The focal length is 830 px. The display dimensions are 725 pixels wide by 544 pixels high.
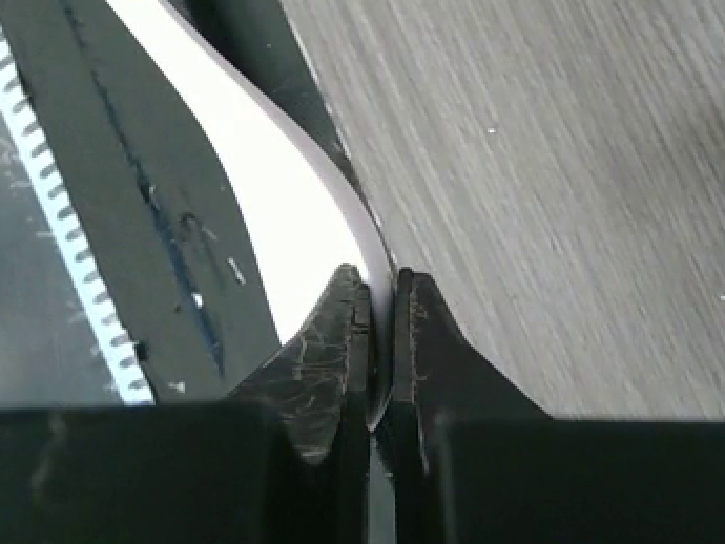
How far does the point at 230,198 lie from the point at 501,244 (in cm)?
12.0

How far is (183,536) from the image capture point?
33mm

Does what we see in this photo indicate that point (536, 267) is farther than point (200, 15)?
No

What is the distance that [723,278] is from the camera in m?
0.256

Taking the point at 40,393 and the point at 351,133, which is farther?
the point at 40,393

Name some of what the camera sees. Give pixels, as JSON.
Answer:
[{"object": "spoon", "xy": [148, 40]}]

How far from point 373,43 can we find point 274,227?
0.163 m

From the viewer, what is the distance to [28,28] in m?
0.377

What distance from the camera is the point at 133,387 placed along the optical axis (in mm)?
404

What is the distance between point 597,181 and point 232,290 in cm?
16.6

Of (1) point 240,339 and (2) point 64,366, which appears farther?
(2) point 64,366

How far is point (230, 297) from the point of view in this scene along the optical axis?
0.361 m

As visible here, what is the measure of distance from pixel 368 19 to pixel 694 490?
0.918 ft

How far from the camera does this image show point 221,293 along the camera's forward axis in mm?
363

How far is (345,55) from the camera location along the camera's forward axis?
0.993ft

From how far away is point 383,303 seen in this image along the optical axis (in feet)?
0.403

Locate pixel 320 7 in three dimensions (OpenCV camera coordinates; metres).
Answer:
(-0.016, -0.100, 0.302)

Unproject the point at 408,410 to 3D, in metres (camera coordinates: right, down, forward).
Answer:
(0.005, 0.014, 0.084)
